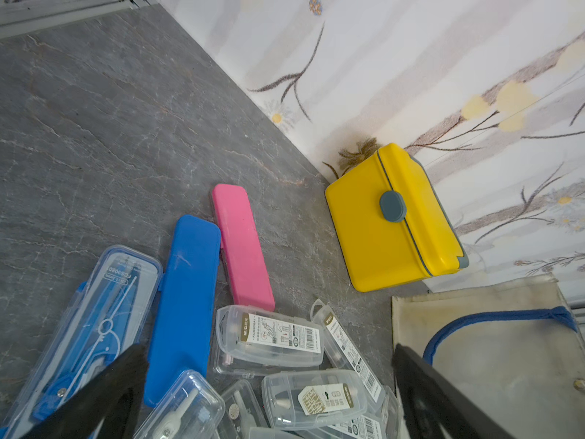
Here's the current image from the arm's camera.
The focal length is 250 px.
the labelled case near (101, 322) offset from gripper (L/R) = 12.4 cm to the left
distance, fingertips to the blue case near (179, 348) = 14.3 cm
fingertip-to-pink case near (242, 256) lateral offset = 3.1 cm to the left
forward TCP travel left to the labelled case near (101, 322) = 6.5 cm
